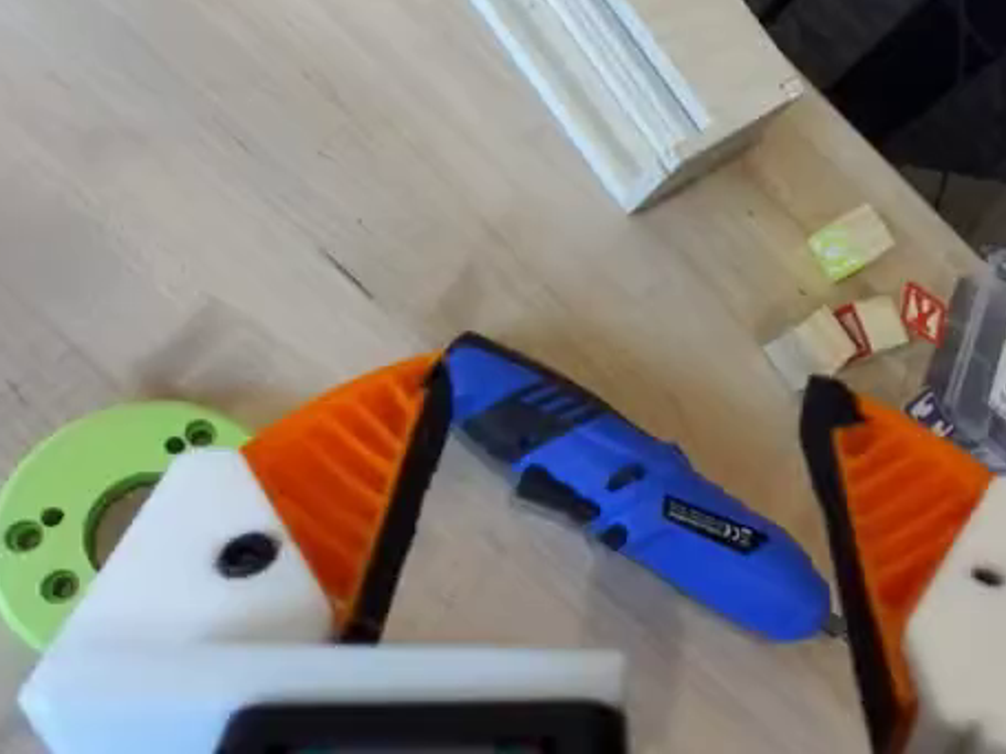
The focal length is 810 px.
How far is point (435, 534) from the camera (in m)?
0.32
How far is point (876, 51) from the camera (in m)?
1.44
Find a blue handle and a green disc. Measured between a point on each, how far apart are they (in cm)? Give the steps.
Blue handle: pixel (592, 468), depth ≈ 32.3 cm
Green disc: pixel (93, 468), depth ≈ 26.3 cm
Gap in the image plane ≈ 16.2 cm
Depth gap = 32.3 - 26.3 = 6.0 cm
Straight-line distance = √(gap in the image plane² + depth gap²) = √(16.2² + 6.0²) = 17.3 cm
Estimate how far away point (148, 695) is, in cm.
9.2
